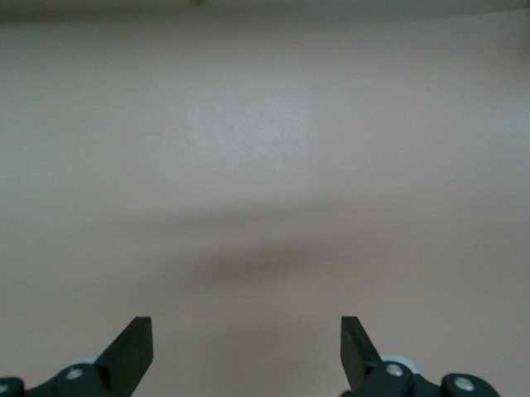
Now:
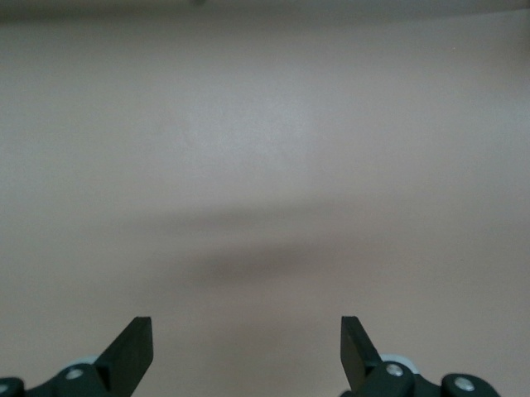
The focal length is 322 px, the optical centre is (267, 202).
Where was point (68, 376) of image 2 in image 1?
on the gripper
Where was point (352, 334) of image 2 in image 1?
on the gripper
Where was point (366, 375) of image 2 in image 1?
on the gripper
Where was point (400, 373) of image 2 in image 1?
on the gripper
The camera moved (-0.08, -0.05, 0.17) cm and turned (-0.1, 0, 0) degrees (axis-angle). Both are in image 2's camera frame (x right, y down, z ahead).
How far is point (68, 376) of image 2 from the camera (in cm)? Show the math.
Same point in image 1: it moves with the camera, so can't triangulate
Depth by eye ≈ 10.2 cm
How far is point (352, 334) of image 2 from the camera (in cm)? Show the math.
Same point in image 1: it moves with the camera, so can't triangulate
Depth by eye ≈ 13.1 cm
